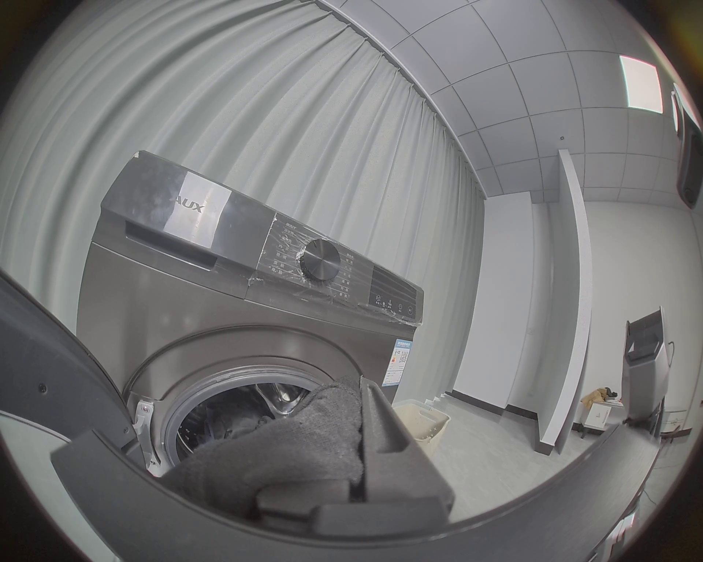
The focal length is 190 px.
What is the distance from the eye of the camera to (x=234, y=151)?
0.596 m

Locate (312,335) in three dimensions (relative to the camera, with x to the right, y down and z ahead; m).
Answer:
(-0.056, 0.083, 0.277)

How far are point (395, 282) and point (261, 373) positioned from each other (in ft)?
0.950

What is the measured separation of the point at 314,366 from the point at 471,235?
7.865ft

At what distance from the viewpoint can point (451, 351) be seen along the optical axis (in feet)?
6.017

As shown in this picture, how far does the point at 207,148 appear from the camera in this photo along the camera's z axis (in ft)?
1.701

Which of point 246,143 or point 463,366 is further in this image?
point 463,366

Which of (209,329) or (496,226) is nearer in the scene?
(209,329)

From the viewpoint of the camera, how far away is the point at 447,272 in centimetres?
161.3

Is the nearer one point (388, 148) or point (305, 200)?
point (305, 200)

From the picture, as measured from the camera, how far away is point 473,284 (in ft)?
6.857

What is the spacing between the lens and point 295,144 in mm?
756

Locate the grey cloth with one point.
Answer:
[293,446]

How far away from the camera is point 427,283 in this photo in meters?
1.410

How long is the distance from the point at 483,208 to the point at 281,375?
3.250 meters

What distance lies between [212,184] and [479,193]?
125.32 inches

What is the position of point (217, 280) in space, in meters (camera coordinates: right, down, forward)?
(-0.154, 0.000, 0.195)

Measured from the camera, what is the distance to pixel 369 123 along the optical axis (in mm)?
1004
